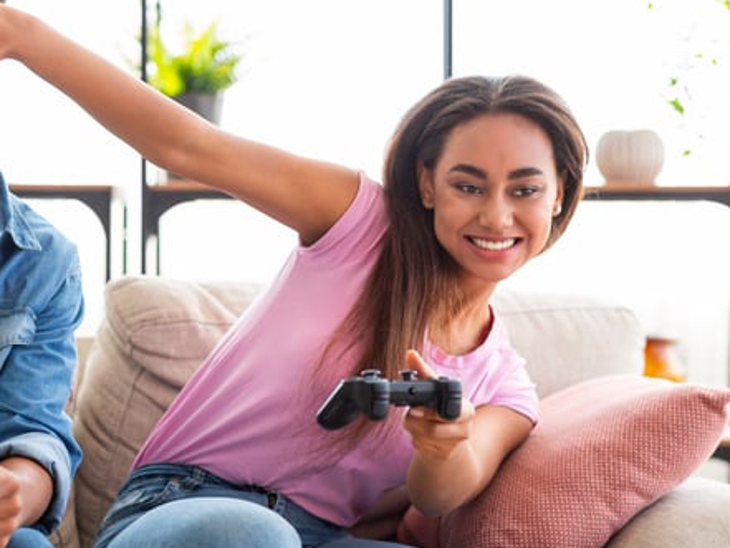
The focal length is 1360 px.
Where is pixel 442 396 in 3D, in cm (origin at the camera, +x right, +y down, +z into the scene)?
(8, 13, 145)

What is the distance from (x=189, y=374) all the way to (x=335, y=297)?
43 centimetres

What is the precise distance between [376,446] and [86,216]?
5.42 feet

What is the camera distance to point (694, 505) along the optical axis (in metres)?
1.91

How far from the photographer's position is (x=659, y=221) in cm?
333

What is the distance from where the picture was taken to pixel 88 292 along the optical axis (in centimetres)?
321

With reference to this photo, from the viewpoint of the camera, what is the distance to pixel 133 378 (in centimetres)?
211

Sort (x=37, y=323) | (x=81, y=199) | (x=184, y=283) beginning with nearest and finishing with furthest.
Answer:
(x=37, y=323) → (x=184, y=283) → (x=81, y=199)

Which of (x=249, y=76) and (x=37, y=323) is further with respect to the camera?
(x=249, y=76)

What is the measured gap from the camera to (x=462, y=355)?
1.86 metres

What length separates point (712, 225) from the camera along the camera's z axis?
3328 millimetres

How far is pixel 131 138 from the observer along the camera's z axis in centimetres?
166

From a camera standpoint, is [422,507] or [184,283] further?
[184,283]

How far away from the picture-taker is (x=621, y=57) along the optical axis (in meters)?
3.30

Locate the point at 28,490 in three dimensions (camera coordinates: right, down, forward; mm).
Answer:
(-368, 238, 1477)

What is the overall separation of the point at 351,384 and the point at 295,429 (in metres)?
0.40

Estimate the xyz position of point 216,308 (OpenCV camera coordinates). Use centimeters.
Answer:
(-24, 6, 218)

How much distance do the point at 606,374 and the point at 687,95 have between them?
41.2 inches

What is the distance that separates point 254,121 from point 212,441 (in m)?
1.59

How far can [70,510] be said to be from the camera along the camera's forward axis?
205 cm

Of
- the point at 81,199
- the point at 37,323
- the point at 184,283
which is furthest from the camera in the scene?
the point at 81,199

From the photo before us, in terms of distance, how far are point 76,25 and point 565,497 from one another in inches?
76.4

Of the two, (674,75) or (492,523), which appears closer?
(492,523)
